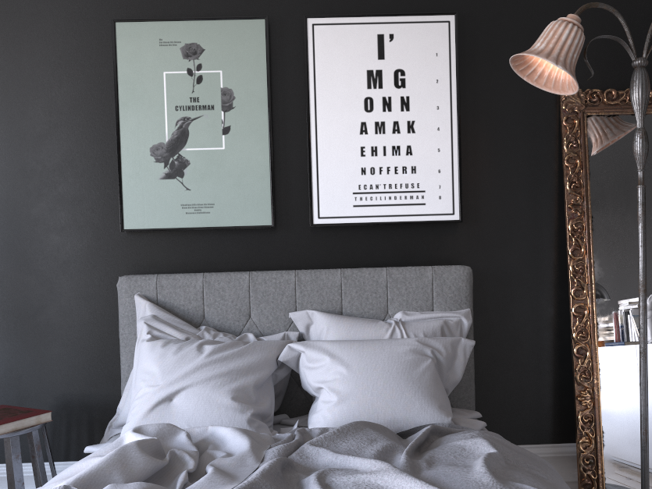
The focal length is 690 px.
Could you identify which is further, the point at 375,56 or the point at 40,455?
the point at 375,56

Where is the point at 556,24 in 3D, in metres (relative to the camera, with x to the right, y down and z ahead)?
(0.96, -0.92, 2.91)

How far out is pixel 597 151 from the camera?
359 cm

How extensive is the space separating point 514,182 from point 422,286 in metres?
0.76

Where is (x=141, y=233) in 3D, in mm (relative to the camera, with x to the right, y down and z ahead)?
(-957, -56, 3619)

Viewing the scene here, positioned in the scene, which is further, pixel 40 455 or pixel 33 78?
pixel 33 78

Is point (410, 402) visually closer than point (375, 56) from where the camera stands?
Yes

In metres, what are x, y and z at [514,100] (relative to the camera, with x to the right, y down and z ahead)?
(0.98, -0.75, 3.64)

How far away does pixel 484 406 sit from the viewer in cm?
363

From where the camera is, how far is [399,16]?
3.59 m

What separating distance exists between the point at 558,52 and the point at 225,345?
188cm

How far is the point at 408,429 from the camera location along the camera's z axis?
110 inches

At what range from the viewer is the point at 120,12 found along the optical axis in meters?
3.63

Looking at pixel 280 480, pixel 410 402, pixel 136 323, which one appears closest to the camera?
pixel 280 480

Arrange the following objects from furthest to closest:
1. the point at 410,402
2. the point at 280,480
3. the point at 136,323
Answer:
the point at 136,323
the point at 410,402
the point at 280,480

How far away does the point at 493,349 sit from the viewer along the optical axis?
11.9 ft

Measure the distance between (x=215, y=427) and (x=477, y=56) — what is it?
91.8 inches

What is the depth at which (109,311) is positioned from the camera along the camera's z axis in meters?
3.62

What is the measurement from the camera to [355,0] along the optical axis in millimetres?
3636

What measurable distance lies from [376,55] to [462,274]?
120 centimetres

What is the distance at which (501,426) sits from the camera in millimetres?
3627

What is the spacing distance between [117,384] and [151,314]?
560mm

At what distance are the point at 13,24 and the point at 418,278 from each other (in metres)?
2.44
